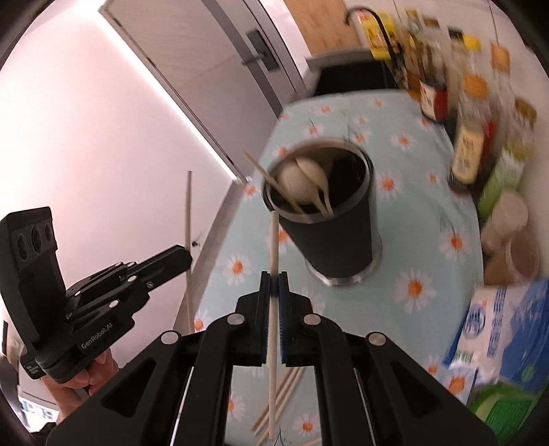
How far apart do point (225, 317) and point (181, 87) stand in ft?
5.252

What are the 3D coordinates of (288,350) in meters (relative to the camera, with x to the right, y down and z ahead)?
(0.006, 0.044, 0.066)

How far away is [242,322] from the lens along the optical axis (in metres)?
0.076

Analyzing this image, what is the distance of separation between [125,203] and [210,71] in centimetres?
100.9

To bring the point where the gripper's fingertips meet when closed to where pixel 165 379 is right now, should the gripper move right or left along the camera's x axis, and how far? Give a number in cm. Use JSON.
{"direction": "left", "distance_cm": 3.4}

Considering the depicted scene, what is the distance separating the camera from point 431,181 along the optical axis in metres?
0.285

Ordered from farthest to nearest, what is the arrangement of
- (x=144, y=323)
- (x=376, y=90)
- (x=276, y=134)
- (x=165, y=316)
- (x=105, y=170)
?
(x=165, y=316), (x=144, y=323), (x=105, y=170), (x=376, y=90), (x=276, y=134)

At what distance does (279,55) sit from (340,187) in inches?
42.13

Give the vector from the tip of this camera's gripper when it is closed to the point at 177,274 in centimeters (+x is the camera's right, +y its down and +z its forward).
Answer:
(-7.2, -0.1, 1.5)

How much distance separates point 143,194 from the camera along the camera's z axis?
1.238m

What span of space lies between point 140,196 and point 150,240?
1.050 feet

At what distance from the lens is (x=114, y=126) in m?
0.952

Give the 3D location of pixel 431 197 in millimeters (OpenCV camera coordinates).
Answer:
(263, -49, 274)

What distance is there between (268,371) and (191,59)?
1.523 m

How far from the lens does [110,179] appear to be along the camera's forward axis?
1014 millimetres

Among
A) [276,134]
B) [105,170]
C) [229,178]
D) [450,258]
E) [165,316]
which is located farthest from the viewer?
[229,178]

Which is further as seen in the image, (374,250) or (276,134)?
(276,134)

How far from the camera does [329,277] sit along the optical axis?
28.1 centimetres

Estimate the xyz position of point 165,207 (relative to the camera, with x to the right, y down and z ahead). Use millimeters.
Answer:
(-784, -151, 1405)

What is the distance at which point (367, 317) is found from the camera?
0.240m

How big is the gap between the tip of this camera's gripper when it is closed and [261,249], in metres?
0.246

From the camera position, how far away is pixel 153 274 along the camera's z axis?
130 mm

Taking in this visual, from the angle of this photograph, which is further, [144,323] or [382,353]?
[144,323]

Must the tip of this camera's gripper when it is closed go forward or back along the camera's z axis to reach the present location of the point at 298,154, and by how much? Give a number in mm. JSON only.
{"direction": "forward", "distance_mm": 89}

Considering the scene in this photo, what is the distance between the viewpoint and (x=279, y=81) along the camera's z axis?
1.008 meters

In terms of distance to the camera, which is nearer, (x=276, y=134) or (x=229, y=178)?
(x=276, y=134)

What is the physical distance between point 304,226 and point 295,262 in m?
0.172
